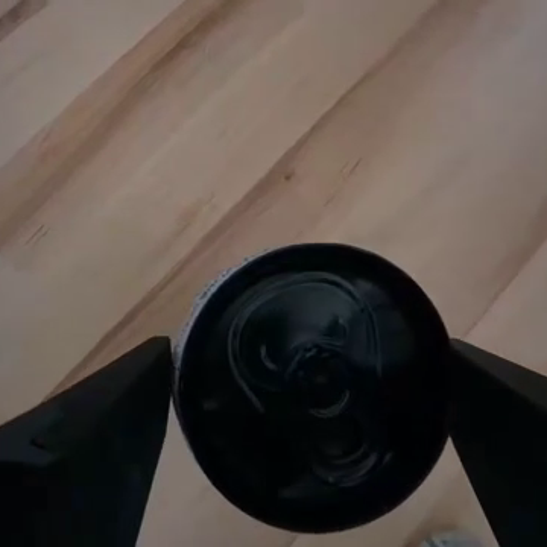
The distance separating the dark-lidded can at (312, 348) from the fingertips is 0.6 inches.
